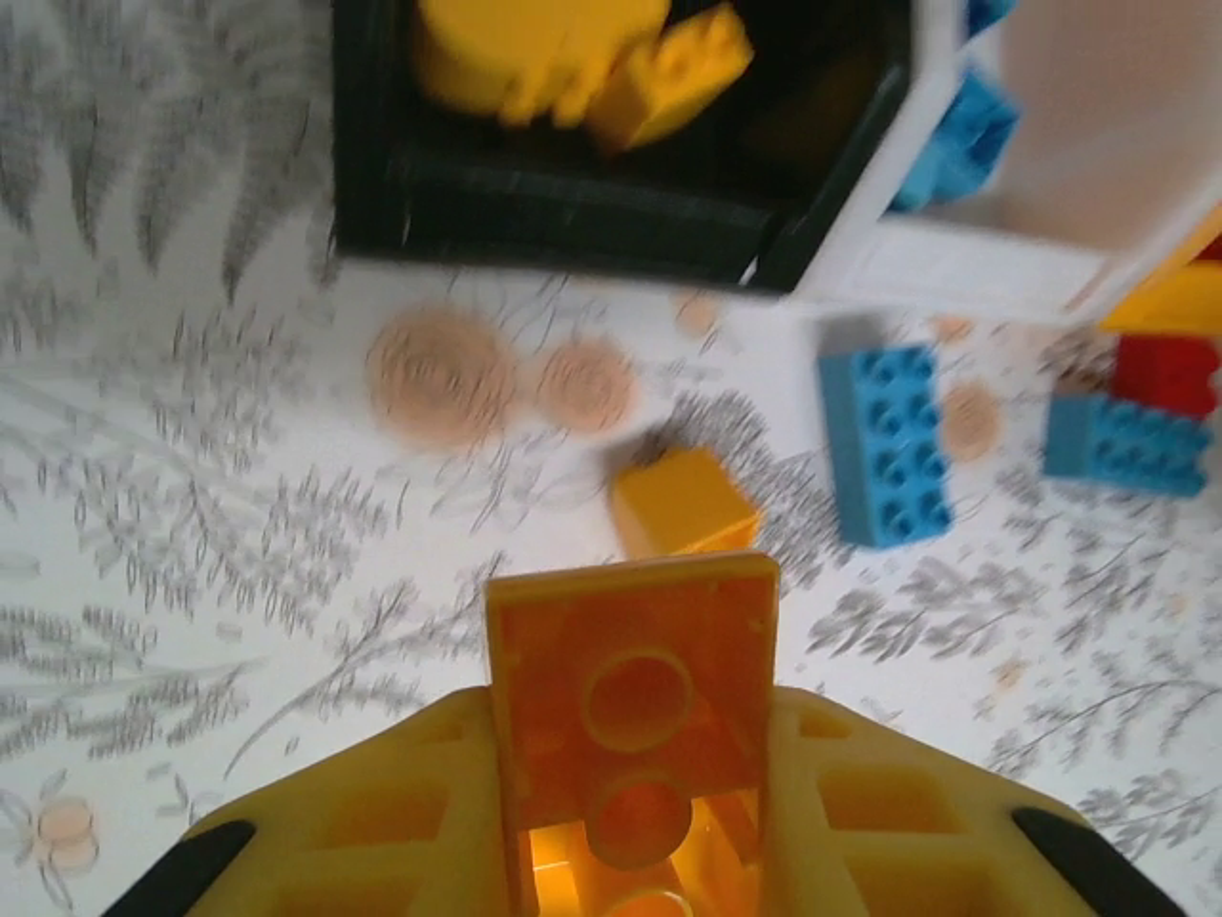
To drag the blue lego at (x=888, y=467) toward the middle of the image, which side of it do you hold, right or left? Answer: left
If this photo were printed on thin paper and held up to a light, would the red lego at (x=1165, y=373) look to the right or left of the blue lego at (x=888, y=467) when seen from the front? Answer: right
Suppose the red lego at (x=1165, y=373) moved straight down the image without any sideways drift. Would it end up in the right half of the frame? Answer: yes
